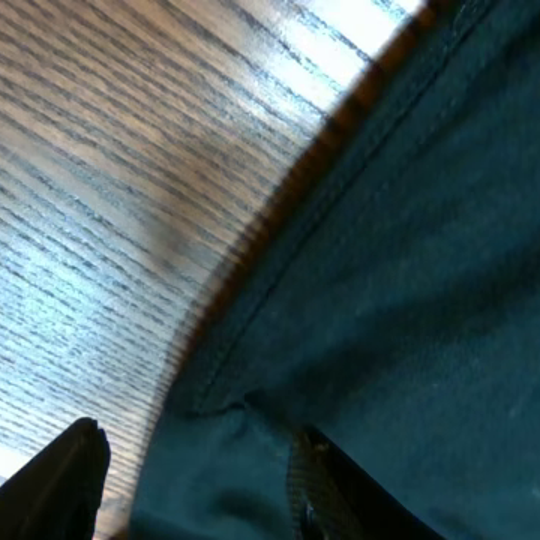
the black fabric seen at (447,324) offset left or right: Right: 6.5 cm.
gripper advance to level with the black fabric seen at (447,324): 3.5 cm.
